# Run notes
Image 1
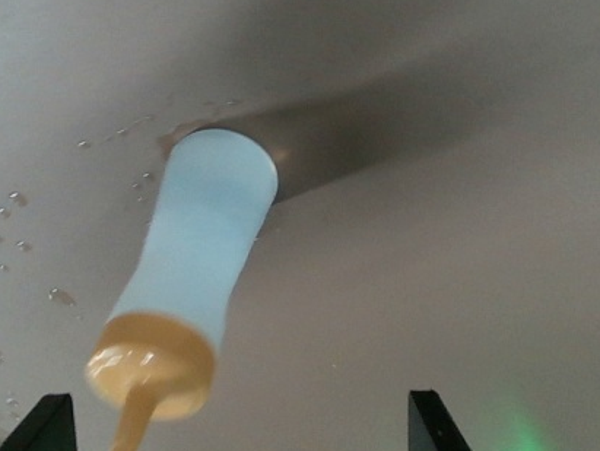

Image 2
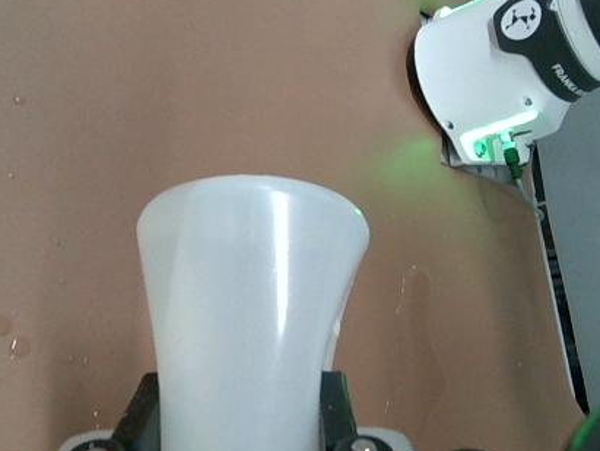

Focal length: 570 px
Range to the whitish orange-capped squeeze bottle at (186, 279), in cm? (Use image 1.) approximately 26.0 cm
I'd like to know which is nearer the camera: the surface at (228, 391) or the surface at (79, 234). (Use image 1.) the surface at (79, 234)
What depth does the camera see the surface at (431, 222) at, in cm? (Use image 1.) approximately 37.2 cm
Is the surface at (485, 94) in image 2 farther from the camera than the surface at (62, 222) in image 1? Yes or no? yes
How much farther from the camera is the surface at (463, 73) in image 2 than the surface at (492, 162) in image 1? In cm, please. 21.1 cm
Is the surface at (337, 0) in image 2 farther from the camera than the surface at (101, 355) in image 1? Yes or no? yes
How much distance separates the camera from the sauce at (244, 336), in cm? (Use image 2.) approximately 12.8 cm
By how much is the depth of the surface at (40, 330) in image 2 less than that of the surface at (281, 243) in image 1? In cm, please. 12.1 cm
